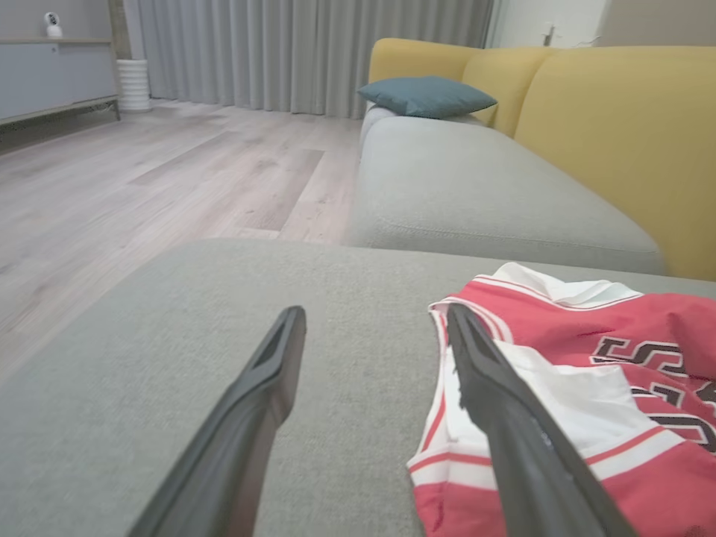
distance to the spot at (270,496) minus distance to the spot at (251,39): -309.8 cm.
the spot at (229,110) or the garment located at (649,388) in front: The garment located at (649,388).
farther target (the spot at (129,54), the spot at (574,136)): The spot at (129,54).
